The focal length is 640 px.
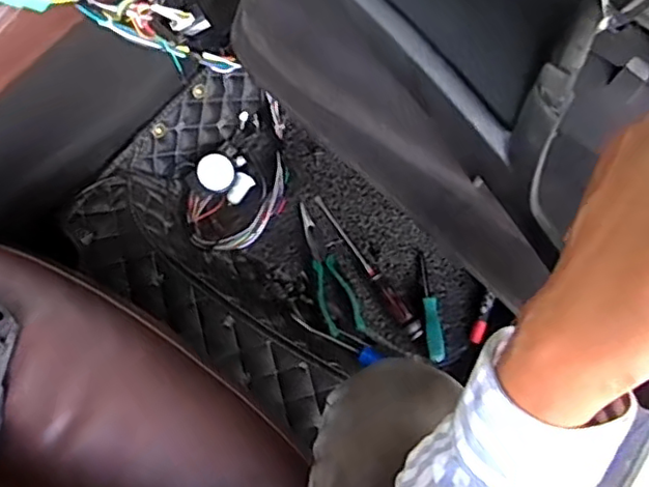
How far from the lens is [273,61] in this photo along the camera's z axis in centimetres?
64.8

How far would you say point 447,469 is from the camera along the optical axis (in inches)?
11.07

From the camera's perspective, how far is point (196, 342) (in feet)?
2.407

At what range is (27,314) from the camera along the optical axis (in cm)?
54.1

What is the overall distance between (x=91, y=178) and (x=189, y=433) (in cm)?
40.2

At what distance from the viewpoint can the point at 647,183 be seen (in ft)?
0.710

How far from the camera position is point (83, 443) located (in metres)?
0.508

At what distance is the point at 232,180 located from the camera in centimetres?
86.9

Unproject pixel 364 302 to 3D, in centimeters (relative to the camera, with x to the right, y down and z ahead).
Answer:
(5.4, 7.9, 85.8)

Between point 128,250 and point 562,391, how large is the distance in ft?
2.022

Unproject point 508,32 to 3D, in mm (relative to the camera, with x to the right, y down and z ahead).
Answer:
(105, -120, 362)

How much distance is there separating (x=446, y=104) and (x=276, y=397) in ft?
1.517

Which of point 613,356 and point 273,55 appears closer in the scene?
point 613,356

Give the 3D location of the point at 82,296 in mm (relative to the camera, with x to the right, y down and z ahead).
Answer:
(-211, 47, 555)

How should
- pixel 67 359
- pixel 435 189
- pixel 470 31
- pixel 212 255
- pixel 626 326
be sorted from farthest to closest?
pixel 212 255
pixel 435 189
pixel 67 359
pixel 470 31
pixel 626 326

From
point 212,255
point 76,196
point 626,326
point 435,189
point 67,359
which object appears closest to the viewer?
point 626,326

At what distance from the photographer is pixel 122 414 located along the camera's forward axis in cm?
51.5

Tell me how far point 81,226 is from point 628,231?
2.189ft

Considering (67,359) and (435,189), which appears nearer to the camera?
(67,359)

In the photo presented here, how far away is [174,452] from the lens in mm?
507

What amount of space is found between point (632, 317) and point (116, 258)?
0.639 meters

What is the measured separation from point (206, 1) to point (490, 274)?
0.428 meters
